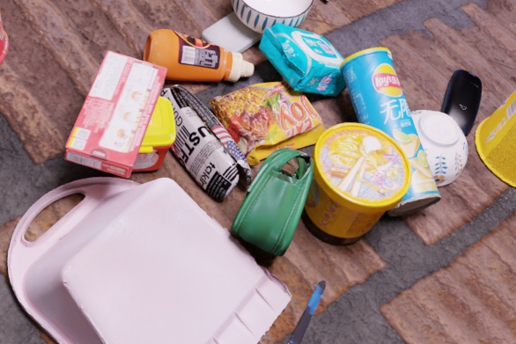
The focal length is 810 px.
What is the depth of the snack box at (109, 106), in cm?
91.5
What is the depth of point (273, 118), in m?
1.04
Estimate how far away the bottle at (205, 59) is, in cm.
108.6
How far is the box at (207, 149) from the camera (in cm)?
100.7
